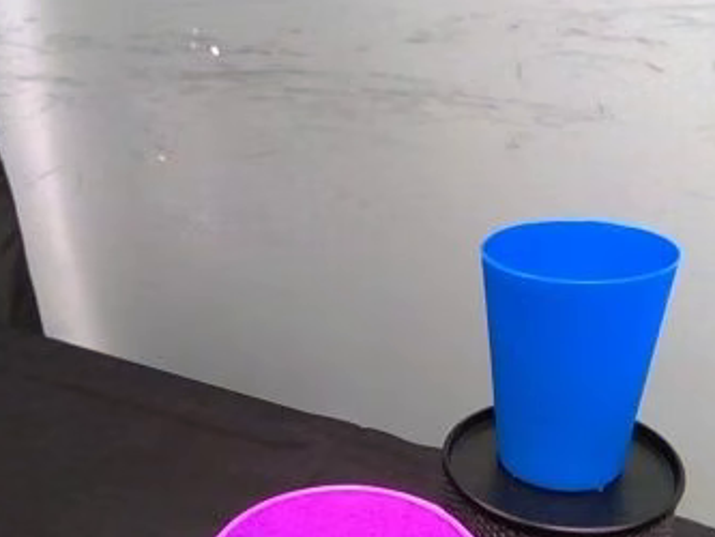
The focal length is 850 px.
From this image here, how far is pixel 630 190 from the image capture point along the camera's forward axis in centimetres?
69.4

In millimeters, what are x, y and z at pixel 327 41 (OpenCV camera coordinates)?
(-28, -202, 778)

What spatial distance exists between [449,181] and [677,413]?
27.8cm

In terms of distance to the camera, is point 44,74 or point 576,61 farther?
point 44,74

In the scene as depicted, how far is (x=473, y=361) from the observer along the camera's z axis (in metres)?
0.815

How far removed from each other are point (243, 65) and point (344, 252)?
0.674ft

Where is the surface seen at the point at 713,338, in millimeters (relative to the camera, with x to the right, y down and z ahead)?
(283, 57, 699)

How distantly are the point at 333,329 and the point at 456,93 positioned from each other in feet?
0.914

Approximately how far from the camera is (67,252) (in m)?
1.043

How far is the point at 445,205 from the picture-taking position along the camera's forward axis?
77.5 centimetres

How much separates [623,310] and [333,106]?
56.6 cm

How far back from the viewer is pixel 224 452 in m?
0.491

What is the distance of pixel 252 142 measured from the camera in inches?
33.57

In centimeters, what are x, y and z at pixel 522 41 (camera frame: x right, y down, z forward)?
(12.9, -17.8, 69.8)

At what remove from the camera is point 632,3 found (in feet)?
2.139

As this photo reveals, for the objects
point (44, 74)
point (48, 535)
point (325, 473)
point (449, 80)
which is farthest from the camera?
point (44, 74)

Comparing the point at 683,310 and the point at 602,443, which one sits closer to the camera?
the point at 602,443

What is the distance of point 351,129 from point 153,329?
38.8 cm

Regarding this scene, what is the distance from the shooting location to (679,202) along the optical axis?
0.680 m

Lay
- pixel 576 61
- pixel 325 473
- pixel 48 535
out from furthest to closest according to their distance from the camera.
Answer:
pixel 576 61
pixel 325 473
pixel 48 535

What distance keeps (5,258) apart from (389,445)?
631mm

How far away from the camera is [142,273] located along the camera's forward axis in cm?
99.4
